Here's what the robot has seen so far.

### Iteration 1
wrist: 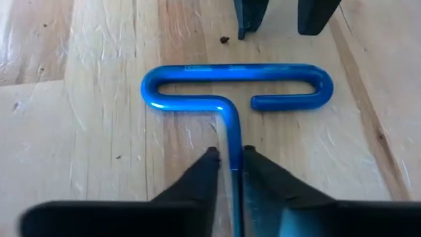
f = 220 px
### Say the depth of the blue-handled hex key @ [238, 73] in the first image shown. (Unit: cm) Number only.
12.0

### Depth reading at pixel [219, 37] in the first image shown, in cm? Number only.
13.5


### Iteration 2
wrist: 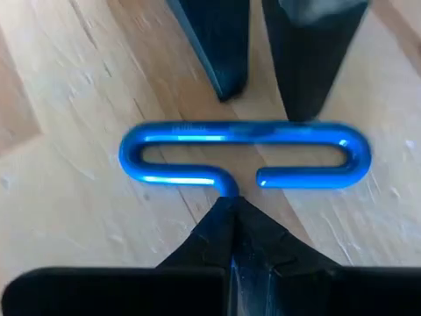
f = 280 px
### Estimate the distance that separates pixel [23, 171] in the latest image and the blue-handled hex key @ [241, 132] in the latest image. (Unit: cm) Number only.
10.5


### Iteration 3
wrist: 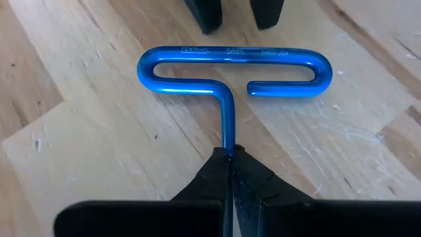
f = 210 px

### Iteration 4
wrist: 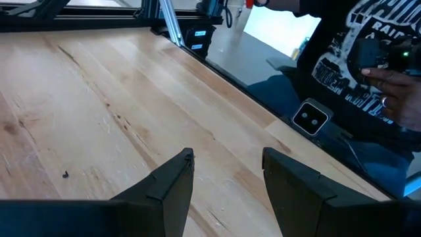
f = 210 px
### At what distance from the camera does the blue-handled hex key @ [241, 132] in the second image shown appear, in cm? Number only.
12.0

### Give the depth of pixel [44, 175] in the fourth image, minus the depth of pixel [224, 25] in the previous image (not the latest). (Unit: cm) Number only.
5.6

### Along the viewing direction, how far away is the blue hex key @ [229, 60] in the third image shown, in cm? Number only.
11.6

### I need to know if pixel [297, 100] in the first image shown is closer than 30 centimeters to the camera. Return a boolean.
True

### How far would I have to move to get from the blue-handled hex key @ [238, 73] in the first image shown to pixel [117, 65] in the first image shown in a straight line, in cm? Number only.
7.3

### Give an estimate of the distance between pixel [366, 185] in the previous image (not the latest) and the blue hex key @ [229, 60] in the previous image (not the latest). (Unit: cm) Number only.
9.7

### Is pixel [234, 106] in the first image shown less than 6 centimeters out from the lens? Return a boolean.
False

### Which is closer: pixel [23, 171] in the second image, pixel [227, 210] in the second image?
pixel [227, 210] in the second image

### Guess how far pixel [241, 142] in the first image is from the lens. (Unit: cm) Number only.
11.2

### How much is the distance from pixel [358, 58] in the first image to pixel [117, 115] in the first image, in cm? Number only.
14.3

